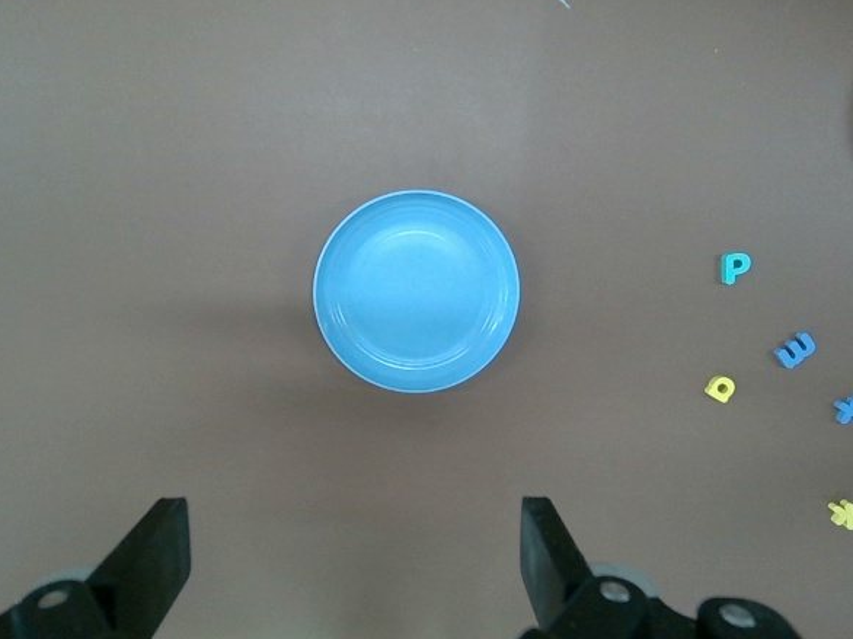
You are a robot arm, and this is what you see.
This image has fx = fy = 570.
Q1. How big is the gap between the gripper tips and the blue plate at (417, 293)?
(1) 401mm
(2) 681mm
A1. (1) 401mm

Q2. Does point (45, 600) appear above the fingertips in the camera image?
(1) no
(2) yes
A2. (1) no

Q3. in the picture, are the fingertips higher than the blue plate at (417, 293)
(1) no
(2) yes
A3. (1) no

